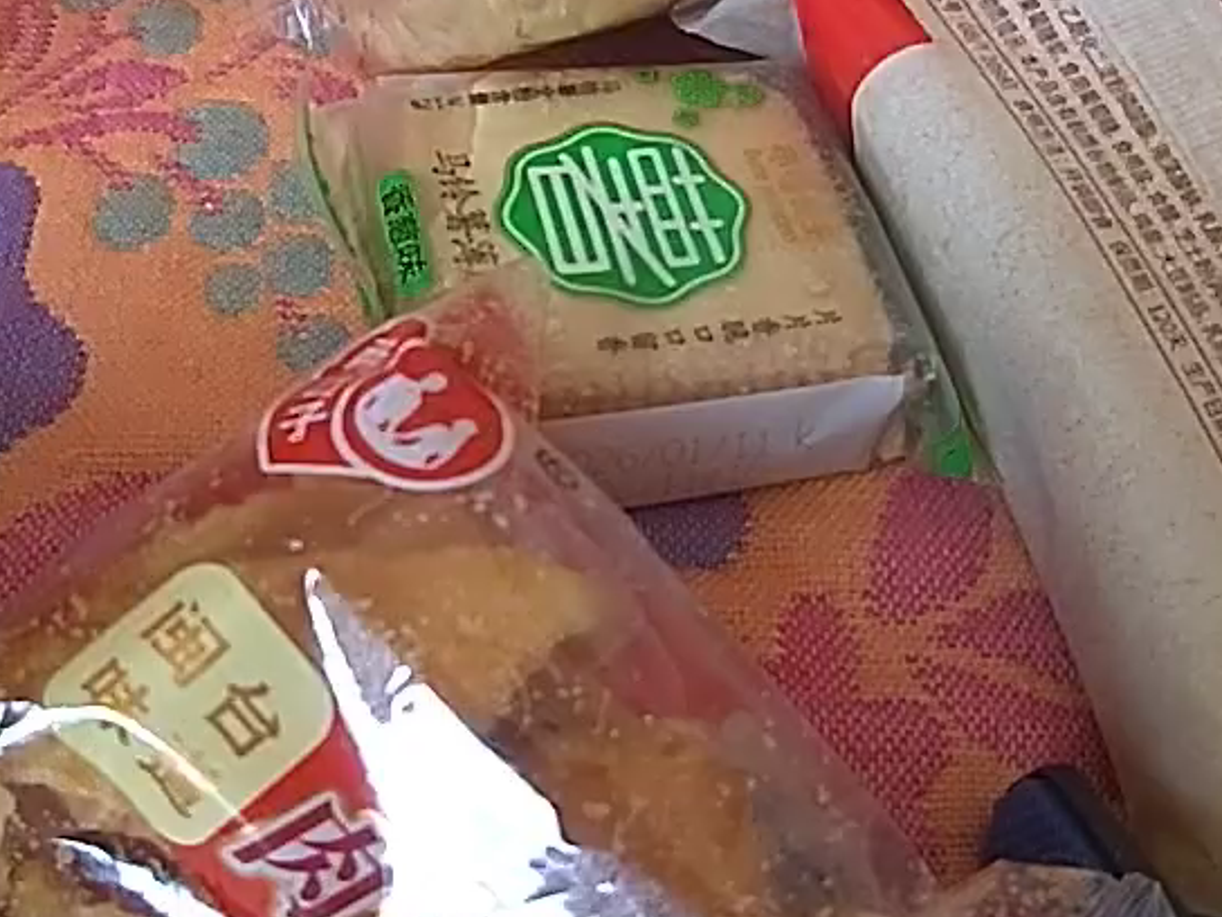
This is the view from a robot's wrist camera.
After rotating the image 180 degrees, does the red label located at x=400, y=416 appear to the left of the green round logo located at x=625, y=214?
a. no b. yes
a. no
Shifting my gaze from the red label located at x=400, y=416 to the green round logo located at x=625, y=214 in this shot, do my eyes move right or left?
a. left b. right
b. right
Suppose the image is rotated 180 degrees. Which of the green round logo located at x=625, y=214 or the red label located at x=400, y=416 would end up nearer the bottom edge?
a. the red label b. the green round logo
b. the green round logo
